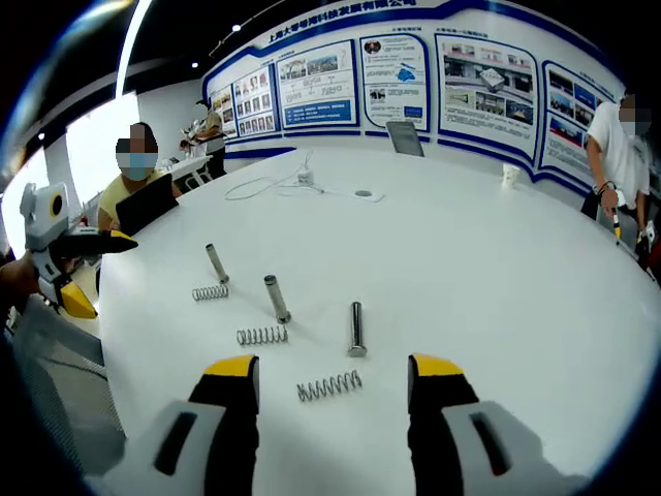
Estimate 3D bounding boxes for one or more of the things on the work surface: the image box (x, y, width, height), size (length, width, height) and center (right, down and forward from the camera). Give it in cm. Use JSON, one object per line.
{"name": "metal pin", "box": [348, 302, 19, 56], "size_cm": [5.6, 1.4, 1.6], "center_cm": [2.5, 7.7, 19.6]}
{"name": "metal pin", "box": [264, 275, 27, 48], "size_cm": [1.5, 0.9, 5.7], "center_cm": [-5.0, 5.3, 20.3]}

